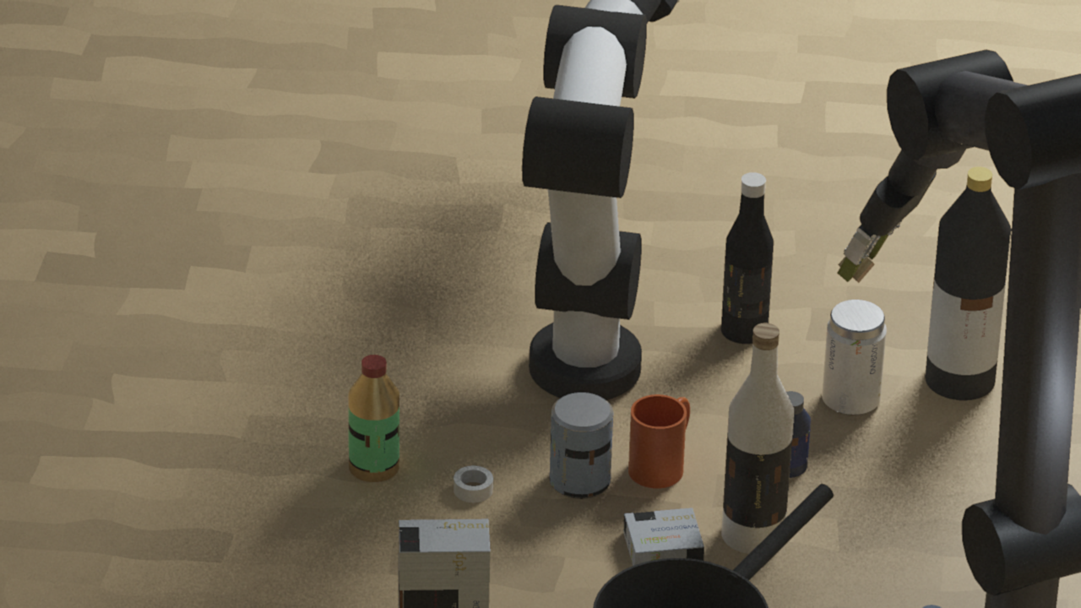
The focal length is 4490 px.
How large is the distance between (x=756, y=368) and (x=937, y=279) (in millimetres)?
402

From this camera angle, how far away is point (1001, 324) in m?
5.528

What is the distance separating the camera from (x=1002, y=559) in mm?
4985

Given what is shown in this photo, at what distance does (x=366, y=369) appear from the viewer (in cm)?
532.4

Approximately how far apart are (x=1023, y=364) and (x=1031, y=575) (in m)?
0.270

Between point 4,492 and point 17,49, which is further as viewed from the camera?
point 17,49

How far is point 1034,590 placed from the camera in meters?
5.040

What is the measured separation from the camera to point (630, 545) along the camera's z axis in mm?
5291

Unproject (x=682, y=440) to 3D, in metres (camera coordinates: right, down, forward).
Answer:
(0.171, 0.164, 5.385)

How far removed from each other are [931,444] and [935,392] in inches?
4.14

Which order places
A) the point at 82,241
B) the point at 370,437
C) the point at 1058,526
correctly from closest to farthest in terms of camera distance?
1. the point at 1058,526
2. the point at 370,437
3. the point at 82,241

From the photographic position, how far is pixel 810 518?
5164mm

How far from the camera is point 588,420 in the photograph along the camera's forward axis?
5.331m

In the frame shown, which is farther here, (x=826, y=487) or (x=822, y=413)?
(x=822, y=413)

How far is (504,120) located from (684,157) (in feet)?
0.830

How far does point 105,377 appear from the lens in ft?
18.233

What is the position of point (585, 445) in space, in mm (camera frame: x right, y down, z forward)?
(54, 168, 5332)
